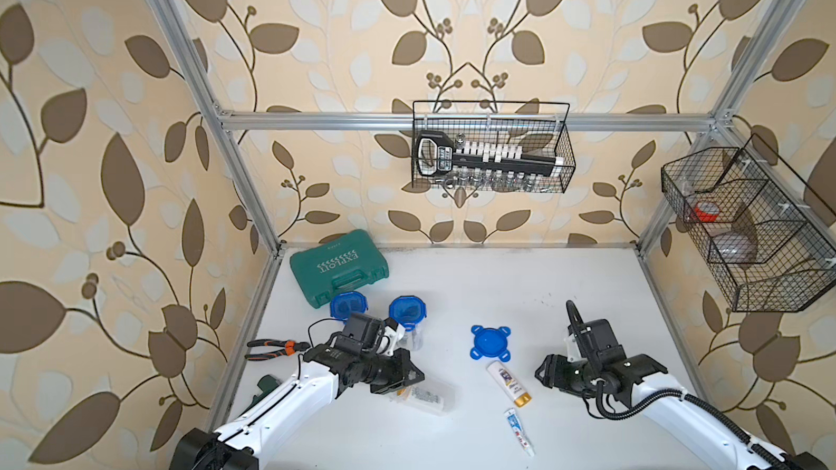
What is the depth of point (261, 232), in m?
1.220
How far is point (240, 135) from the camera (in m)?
0.996
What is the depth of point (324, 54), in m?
0.844
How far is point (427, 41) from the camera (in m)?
0.824
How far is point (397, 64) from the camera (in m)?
0.854
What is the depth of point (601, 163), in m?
1.043
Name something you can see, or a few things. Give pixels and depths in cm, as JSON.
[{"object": "toothpaste tube", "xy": [514, 422], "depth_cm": 87.3}, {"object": "black socket wrench set", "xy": [457, 158], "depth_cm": 85.8}, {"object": "aluminium frame", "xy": [226, 124], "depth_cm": 94.4}, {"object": "orange black side cutters", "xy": [288, 347], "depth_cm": 99.4}, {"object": "green plastic tool case", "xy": [349, 264], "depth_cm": 112.5}, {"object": "red tape roll", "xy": [707, 211], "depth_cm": 82.7}]
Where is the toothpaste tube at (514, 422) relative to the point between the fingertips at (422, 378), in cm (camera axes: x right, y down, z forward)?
20.5, 11.0, 4.8
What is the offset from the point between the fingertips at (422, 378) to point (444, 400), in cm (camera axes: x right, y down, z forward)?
4.9, 6.7, 6.9
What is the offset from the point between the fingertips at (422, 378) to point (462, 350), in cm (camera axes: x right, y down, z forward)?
9.7, -3.1, 16.6
